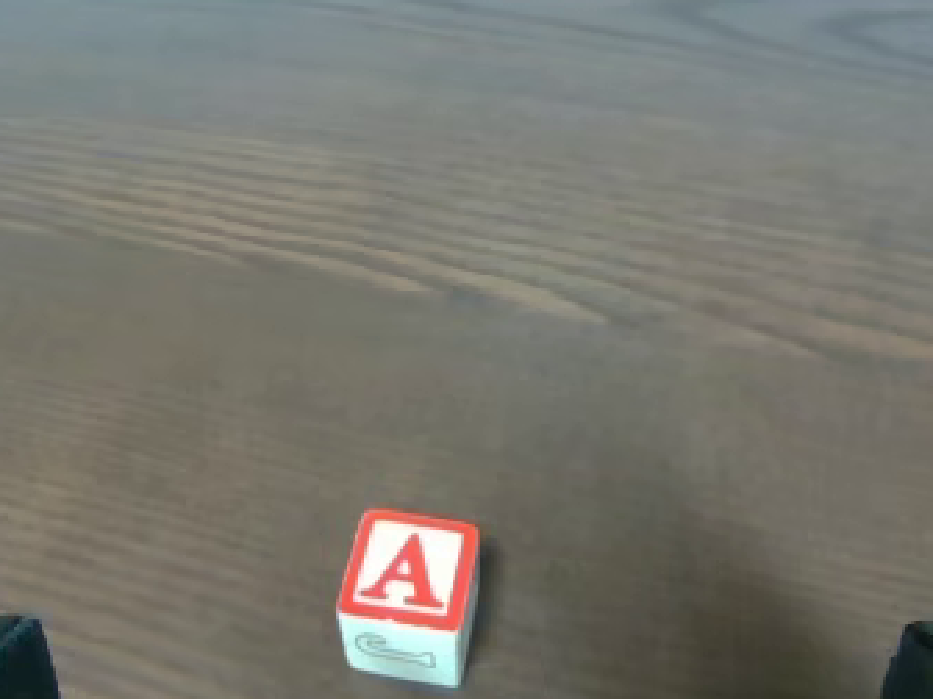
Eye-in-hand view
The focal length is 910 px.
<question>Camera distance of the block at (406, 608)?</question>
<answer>21.2 centimeters</answer>
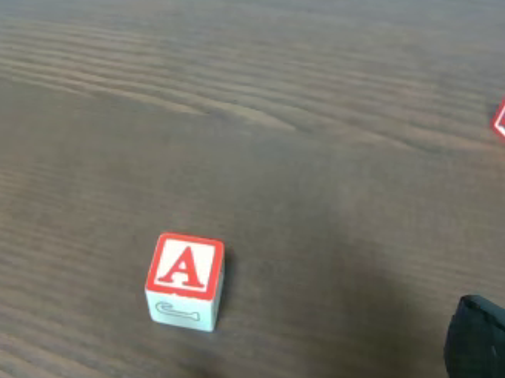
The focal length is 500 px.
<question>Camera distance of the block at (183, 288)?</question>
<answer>21.2 centimeters</answer>
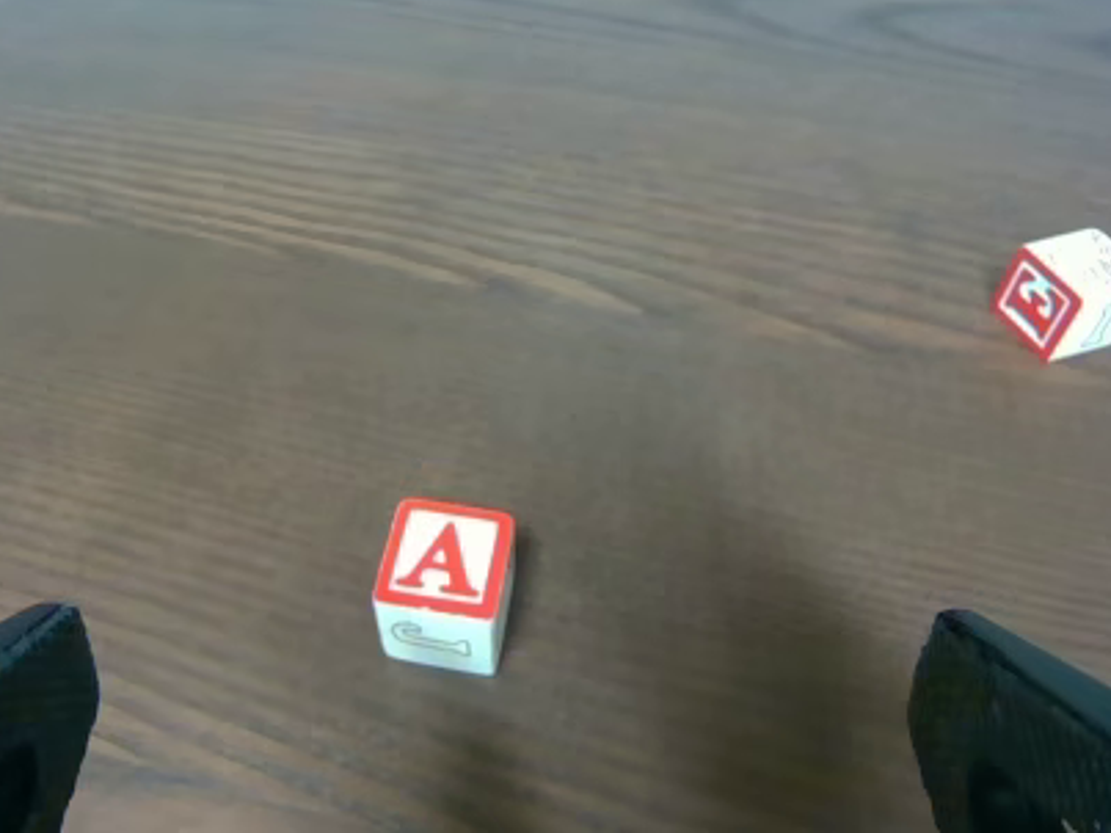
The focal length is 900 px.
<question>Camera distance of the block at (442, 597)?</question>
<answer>21.3 centimeters</answer>
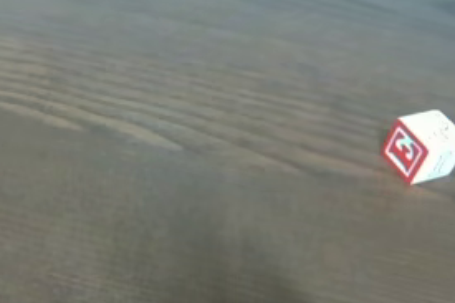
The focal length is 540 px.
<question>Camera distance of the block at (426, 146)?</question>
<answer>30.0 centimeters</answer>
